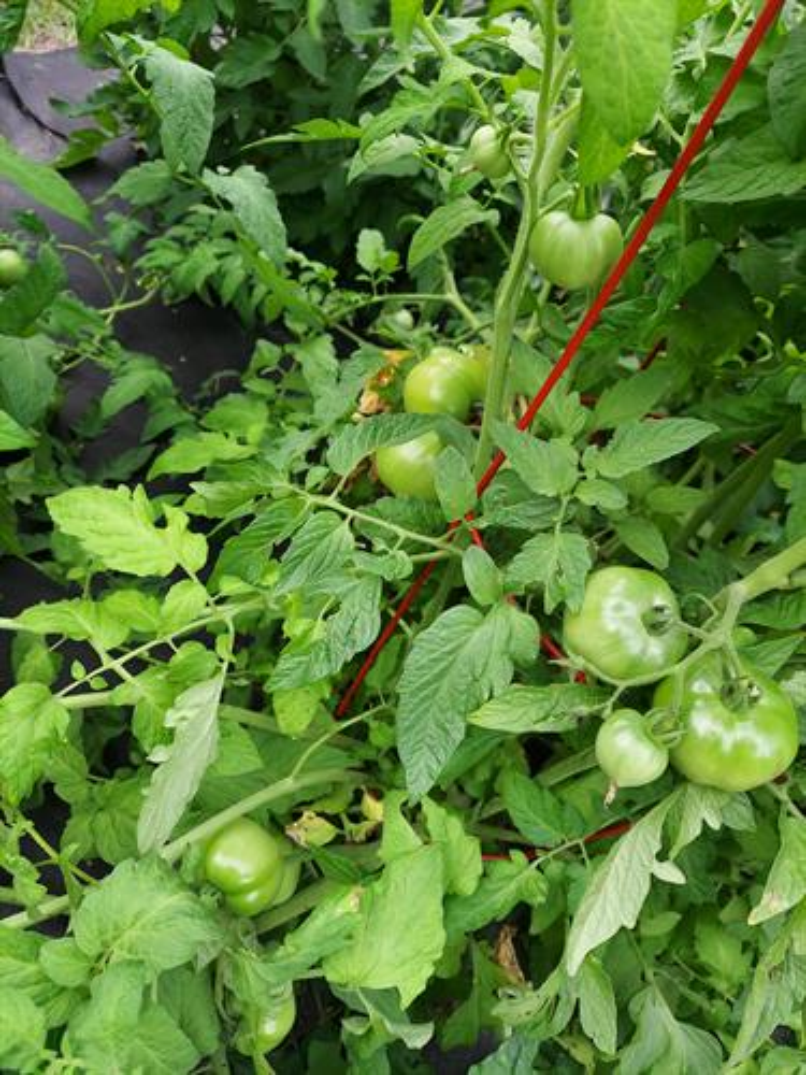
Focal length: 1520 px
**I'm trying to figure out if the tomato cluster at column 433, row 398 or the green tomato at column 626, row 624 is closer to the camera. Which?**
The green tomato

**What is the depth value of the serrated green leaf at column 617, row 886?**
30.0 in

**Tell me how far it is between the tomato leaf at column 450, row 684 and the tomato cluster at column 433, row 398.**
8.6 in

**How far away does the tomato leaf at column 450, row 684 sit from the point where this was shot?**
29.8 in

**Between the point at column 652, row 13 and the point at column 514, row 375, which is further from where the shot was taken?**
The point at column 514, row 375

